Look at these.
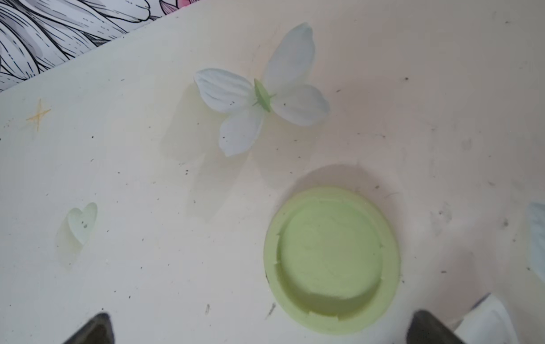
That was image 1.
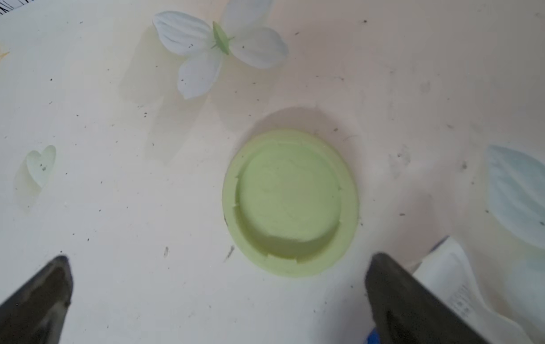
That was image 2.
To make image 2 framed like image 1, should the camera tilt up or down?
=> up
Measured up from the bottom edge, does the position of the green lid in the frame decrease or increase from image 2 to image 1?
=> decrease
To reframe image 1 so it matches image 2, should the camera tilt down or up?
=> down
